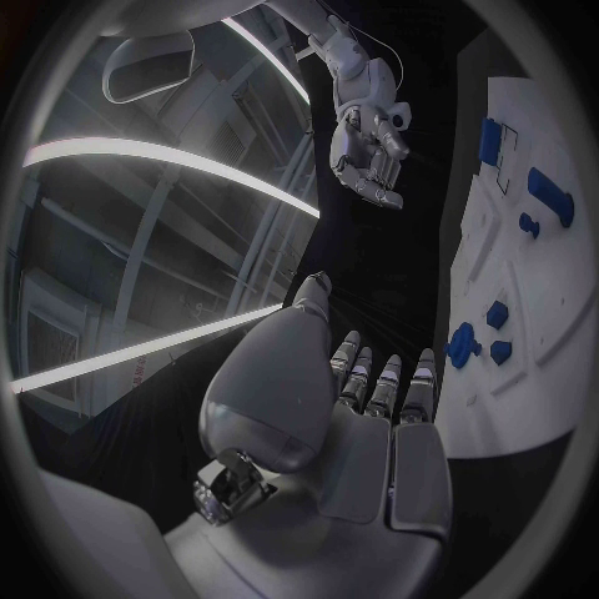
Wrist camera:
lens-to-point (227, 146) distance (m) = 2.01
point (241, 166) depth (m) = 2.23
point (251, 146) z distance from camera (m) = 2.25
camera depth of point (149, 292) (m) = 1.75
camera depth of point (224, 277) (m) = 2.42
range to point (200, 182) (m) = 1.83
